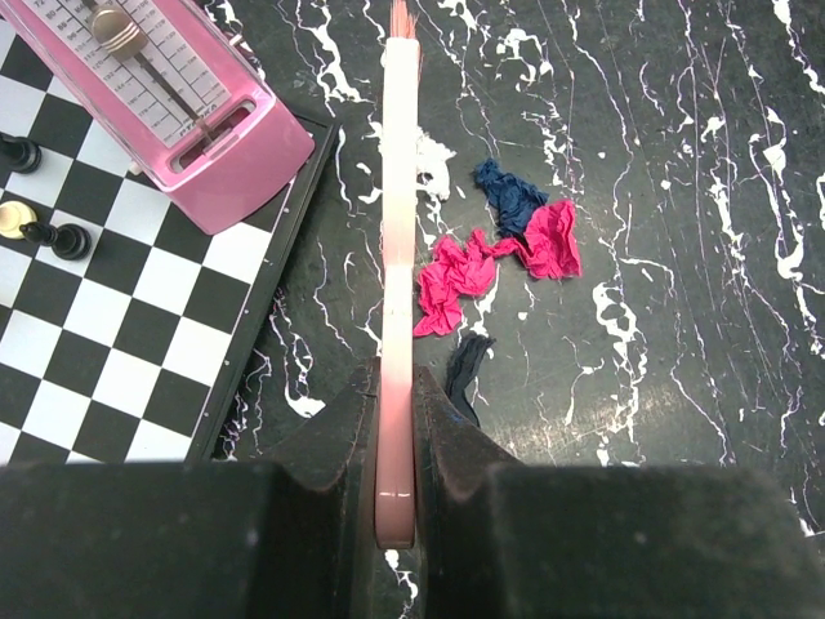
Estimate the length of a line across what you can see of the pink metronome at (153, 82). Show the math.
Actual size: about 6.6 cm
Edge pixels: (105, 127), (214, 27)
Size in the image = sqrt((214 - 105)^2 + (127 - 27)^2) = 148 px
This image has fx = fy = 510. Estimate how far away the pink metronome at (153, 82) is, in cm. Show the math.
Distance from the camera = focal length * actual size / size in the image = 510 * 6.6 / 148 = 22.7 cm
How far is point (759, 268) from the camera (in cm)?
34.6
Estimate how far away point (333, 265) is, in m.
0.350
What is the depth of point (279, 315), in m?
0.348
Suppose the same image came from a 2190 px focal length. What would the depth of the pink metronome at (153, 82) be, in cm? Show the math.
Distance from the camera = focal length * actual size / size in the image = 2190 * 6.6 / 148 = 97.7 cm
